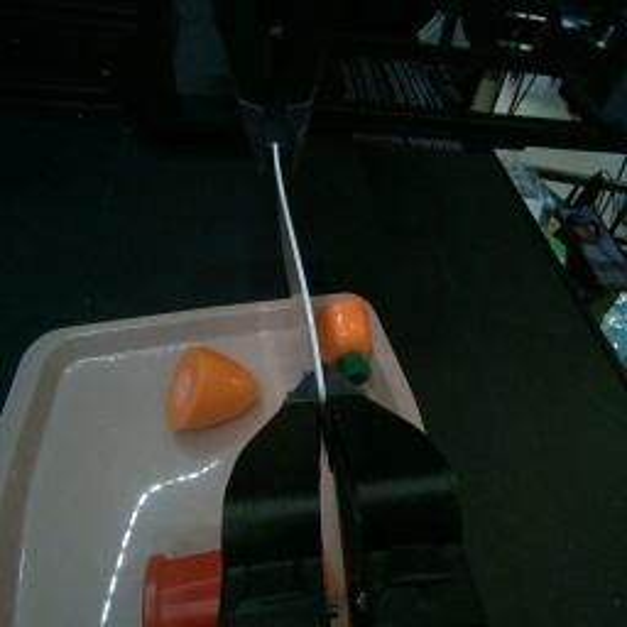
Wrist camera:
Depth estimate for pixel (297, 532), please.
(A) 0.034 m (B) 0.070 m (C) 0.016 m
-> (B) 0.070 m
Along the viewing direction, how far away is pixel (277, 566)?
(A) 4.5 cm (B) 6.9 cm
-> (B) 6.9 cm
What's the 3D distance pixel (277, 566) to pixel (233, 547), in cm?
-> 0.8 cm.
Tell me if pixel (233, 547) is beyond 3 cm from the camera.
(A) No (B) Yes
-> (B) Yes
